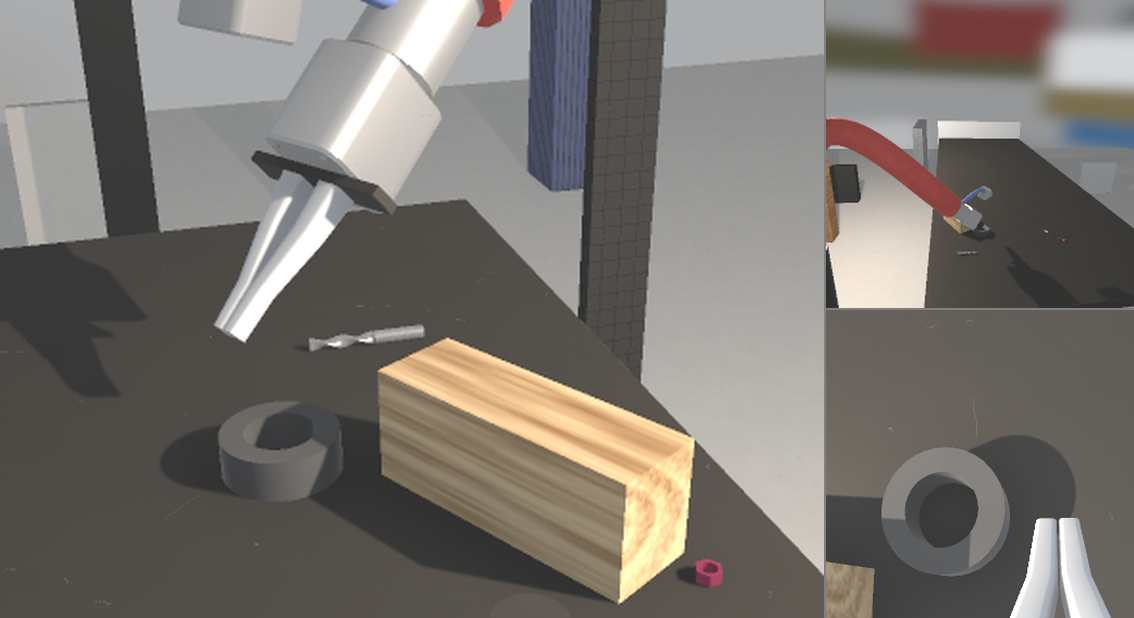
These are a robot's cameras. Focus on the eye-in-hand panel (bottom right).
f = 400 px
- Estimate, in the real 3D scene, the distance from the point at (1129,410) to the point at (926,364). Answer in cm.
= 10.8
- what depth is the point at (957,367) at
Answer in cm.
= 20.9
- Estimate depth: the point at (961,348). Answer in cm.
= 21.2
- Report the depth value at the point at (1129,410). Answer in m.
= 0.185
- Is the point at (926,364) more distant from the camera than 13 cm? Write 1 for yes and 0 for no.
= 1
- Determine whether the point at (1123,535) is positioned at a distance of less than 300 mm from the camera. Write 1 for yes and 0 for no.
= 1
